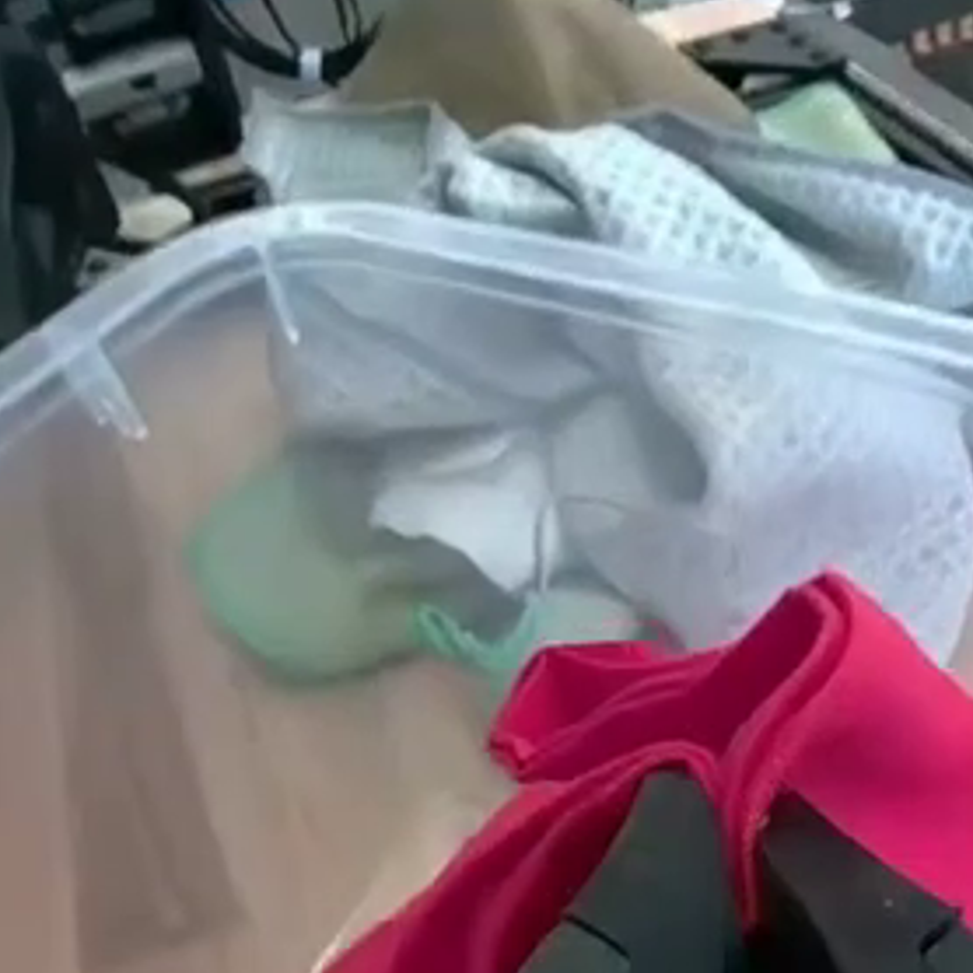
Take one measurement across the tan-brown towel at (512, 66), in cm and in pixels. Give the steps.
Real size ≈ 11.7 cm
Endpoints: (358, 66), (698, 66)
Apparent size = 698 - 358 = 340 px
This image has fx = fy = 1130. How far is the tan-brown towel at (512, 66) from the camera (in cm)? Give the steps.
Depth = focal length × real size / apparent size = 1130 × 11.7 / 340 = 38.9 cm
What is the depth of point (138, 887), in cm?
29.4
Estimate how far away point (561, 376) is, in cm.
31.8
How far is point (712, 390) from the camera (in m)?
0.29
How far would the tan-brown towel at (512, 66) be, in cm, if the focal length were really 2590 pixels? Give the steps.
Depth = focal length × real size / apparent size = 2590 × 11.7 / 340 = 89.1 cm
